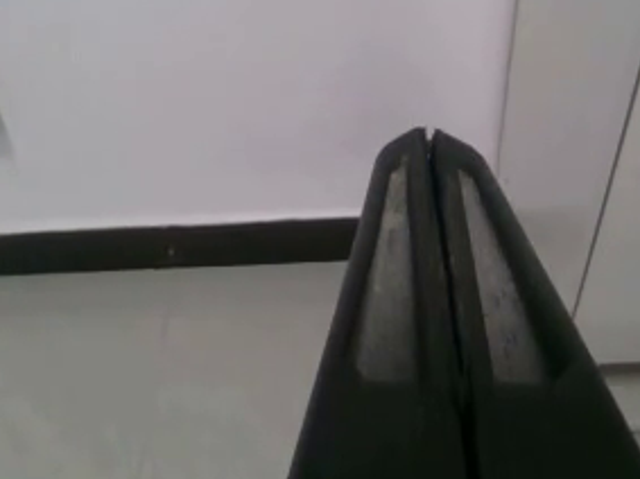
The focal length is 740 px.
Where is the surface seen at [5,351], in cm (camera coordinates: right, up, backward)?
(-31.5, -11.1, -76.8)

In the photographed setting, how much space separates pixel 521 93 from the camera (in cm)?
60.7

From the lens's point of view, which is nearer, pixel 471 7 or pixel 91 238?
pixel 471 7

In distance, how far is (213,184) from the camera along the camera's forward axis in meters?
0.742

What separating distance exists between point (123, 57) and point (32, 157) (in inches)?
5.90

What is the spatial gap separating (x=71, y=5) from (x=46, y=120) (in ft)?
0.409

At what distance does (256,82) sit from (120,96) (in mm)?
123

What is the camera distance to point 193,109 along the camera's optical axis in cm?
67.9

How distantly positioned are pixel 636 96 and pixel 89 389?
0.574 metres

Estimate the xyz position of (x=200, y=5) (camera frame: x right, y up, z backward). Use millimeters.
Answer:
(-100, 195, -608)

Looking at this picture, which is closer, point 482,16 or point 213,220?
point 482,16

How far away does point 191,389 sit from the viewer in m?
0.733

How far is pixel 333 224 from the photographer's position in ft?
2.540

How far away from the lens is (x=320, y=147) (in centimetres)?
71.2

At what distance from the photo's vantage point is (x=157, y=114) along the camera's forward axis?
0.682 meters

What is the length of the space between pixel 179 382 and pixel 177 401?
0.73 inches

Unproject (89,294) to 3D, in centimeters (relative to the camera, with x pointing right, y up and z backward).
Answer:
(-24.3, -5.7, -80.1)

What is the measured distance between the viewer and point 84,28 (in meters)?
0.621

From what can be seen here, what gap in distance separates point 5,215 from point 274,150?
0.937 feet

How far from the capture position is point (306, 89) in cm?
66.5

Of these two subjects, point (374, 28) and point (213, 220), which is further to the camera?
point (213, 220)
